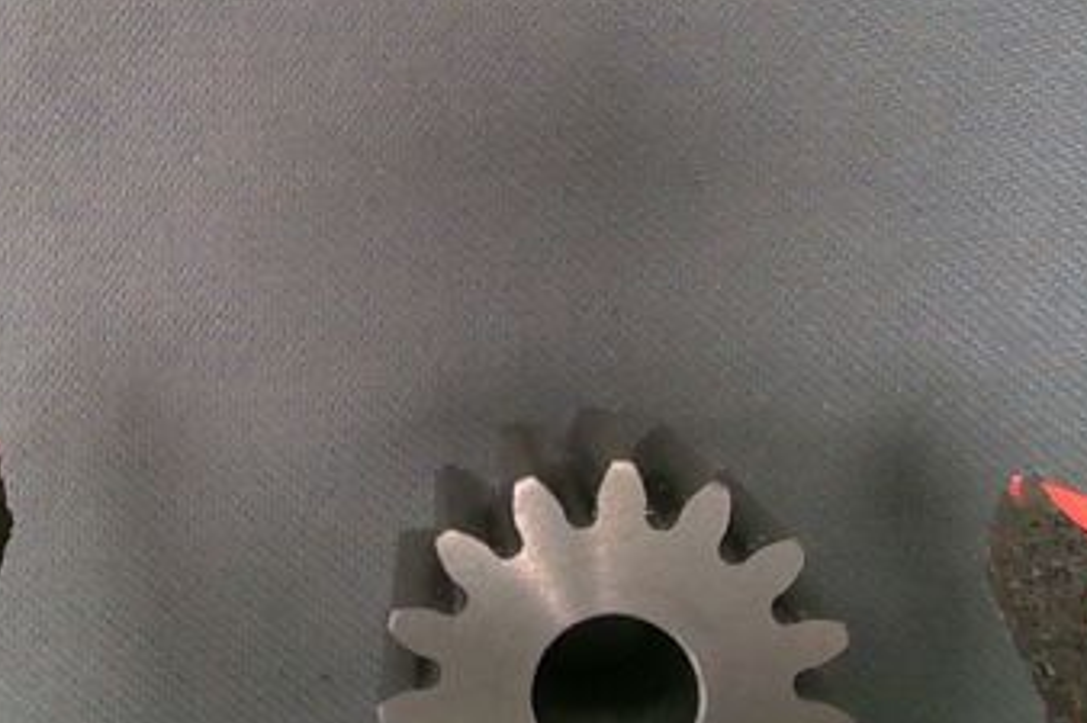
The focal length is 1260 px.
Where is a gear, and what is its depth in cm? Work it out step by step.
Pixel: (612, 708)
Endpoints: (426, 684), (806, 698)
Size in the image = √((806 - 426)² + (698 - 684)²) = 380 px
True size ≈ 3.4 cm
Depth = focal length · true size / size in the image = 1260 · 3.4 / 380 = 11.3 cm
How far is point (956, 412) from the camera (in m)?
0.138
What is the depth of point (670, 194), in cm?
13.7
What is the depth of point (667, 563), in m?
0.113
